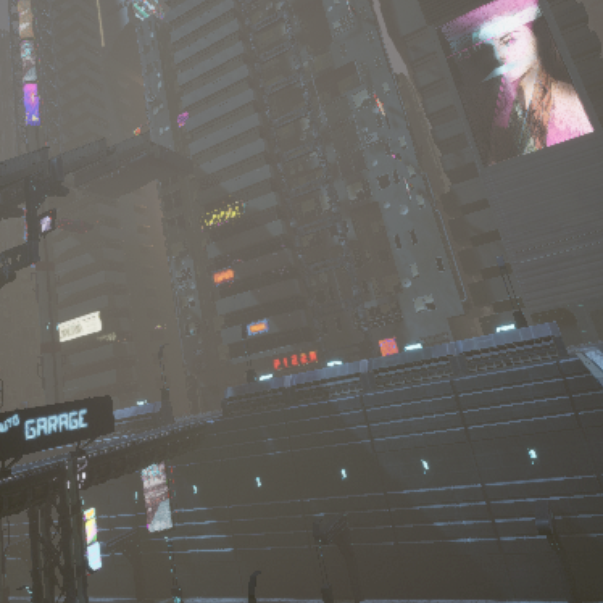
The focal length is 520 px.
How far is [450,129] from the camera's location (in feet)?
158

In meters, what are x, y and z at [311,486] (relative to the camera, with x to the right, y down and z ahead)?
(0.49, 12.24, 37.95)

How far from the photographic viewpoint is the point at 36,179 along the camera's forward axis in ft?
117

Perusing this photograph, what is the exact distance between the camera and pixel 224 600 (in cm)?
3993

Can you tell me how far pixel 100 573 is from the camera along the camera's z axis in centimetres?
4545

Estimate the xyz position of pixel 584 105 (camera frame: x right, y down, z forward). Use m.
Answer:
(22.21, -15.72, 41.03)

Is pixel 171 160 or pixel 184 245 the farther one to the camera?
pixel 184 245

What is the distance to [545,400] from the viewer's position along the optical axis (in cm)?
3205

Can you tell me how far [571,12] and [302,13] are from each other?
2649 centimetres

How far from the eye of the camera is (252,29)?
5342 cm

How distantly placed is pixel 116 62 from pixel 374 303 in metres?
54.3

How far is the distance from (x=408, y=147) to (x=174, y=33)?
31.7m

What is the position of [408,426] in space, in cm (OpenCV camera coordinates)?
(659, 756, 3514)

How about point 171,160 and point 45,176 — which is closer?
point 45,176

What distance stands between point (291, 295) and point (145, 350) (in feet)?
85.5

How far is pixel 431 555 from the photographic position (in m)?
34.5

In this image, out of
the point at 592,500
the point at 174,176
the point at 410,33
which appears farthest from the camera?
the point at 174,176

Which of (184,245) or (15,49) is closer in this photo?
(184,245)

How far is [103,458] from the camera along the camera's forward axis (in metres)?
31.6

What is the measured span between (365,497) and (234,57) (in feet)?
145

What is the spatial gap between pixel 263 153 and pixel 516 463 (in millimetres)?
34591

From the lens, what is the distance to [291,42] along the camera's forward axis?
51.2 m

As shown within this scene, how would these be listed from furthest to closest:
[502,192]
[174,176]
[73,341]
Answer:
[73,341]
[174,176]
[502,192]
